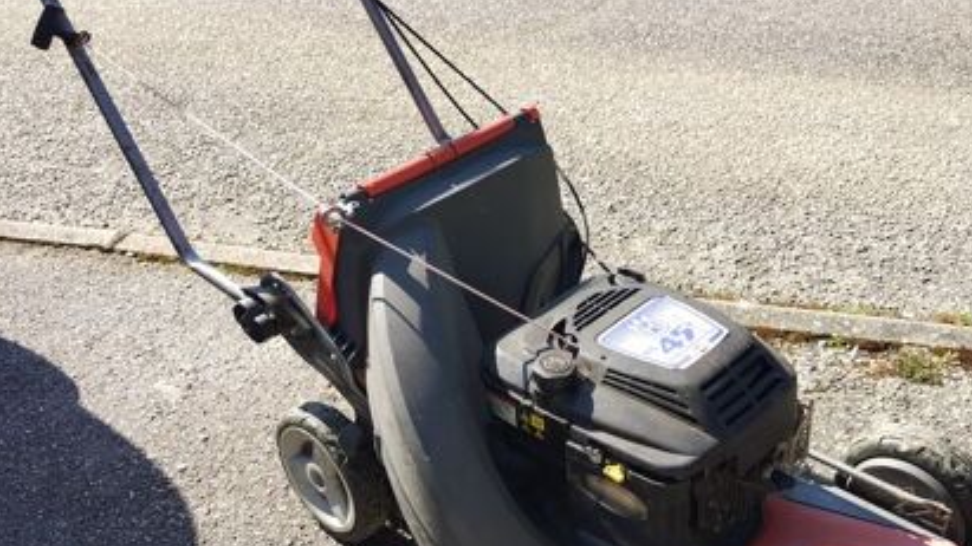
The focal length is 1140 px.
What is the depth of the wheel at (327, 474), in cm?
164.5
